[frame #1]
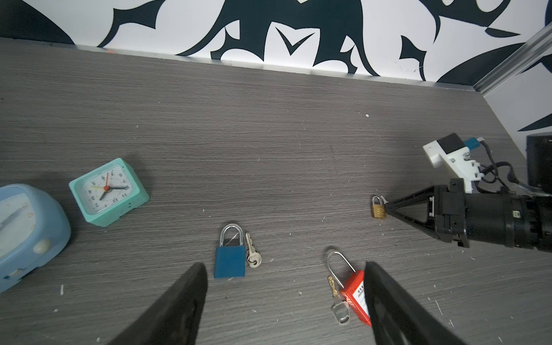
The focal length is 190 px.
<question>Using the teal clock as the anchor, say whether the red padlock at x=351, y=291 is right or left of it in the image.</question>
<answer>right</answer>
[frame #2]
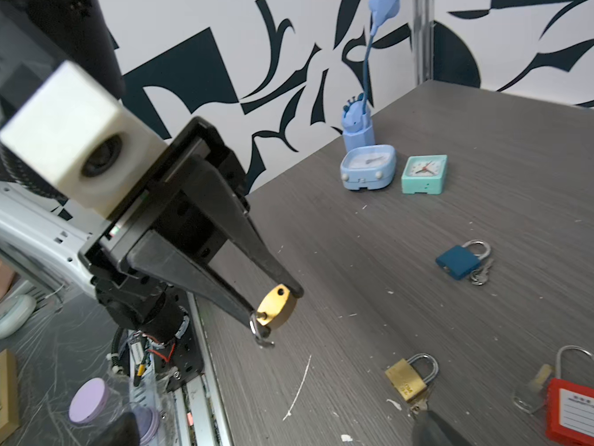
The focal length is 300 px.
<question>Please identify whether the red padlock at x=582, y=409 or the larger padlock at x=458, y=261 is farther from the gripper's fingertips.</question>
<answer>the larger padlock</answer>
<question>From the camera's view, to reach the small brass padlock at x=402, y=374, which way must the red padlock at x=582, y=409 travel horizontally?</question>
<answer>left</answer>
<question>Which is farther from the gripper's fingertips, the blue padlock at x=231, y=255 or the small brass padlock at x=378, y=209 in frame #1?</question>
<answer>the small brass padlock</answer>
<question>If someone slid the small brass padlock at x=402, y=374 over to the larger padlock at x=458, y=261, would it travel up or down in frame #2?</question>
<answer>up</answer>
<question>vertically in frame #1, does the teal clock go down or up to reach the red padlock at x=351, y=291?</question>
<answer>down</answer>
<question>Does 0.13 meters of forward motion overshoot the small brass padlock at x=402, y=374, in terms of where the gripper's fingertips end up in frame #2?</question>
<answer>no</answer>
